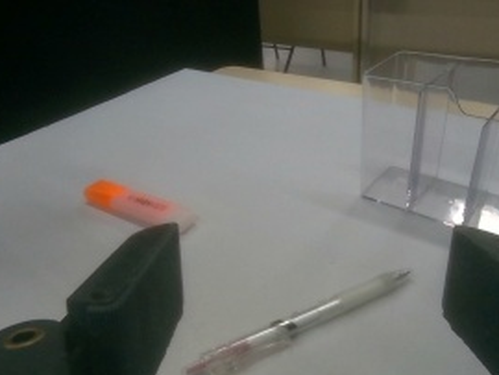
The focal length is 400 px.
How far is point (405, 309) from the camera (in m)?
0.239
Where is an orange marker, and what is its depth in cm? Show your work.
Pixel: (128, 204)
Edge pixels: (134, 222), (144, 194)
Size in the image = sqrt((144 - 134)**2 + (222 - 194)**2) = 30 px
Real size ~ 2.6 cm
Depth = focal length * real size / size in the image = 400 * 2.6 / 30 = 34.7 cm
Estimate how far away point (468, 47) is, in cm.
155.5
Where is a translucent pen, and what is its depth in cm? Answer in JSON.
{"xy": [235, 355], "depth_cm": 22.5}
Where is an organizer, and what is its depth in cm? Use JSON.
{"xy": [472, 119], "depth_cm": 24.4}
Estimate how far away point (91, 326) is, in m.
0.064
